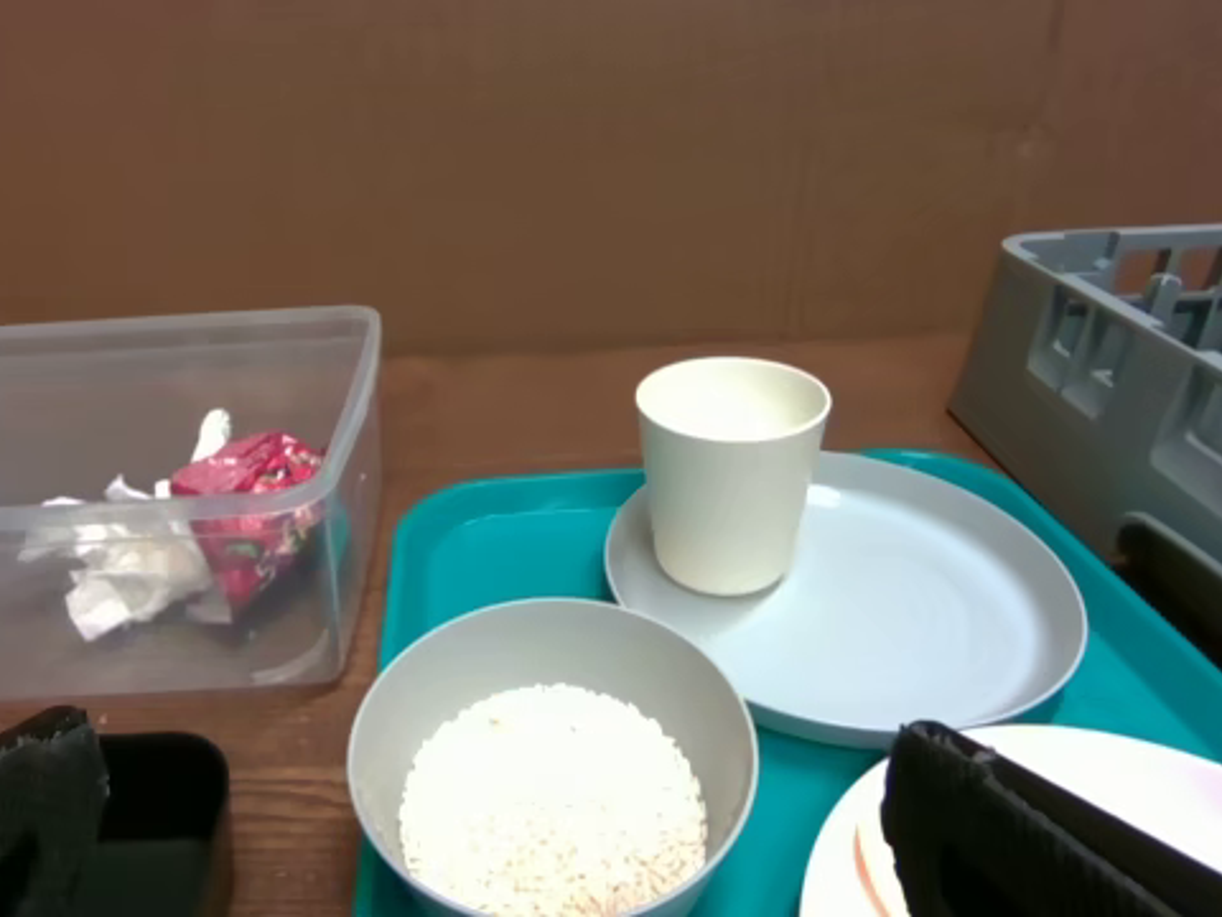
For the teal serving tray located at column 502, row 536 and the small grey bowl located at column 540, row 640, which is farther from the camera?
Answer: The teal serving tray
